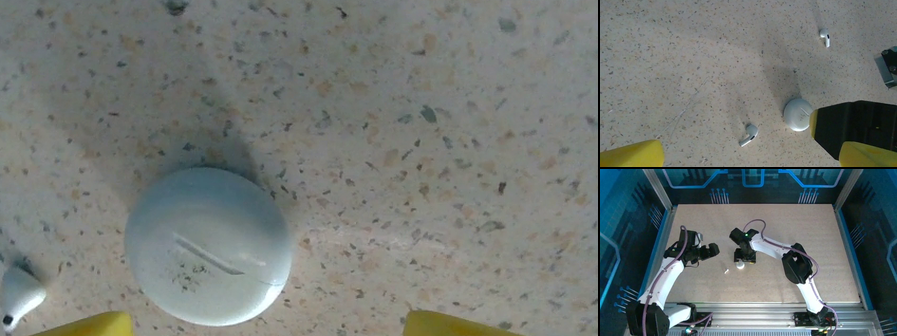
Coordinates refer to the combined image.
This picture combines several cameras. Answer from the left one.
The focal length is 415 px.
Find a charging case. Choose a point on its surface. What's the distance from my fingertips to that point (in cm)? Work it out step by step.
Where the fingertips would meet: pixel (267, 332), depth ≈ 9.3 cm
Charging case: pixel (209, 245), depth ≈ 11.0 cm
Forward = object depth - fingertip depth = 11.0 - 9.3 = 1.7 cm
Right of the fingertips ≈ -1.5 cm
Down from the fingertips ≈ -1.7 cm
Straight-line distance = √(forward² + right² + down²) = √(1.7² + (-1.5)² + (-1.7)²) = 2.8 cm
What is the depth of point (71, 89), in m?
0.122
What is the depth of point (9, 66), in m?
0.123
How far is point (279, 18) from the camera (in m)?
0.105
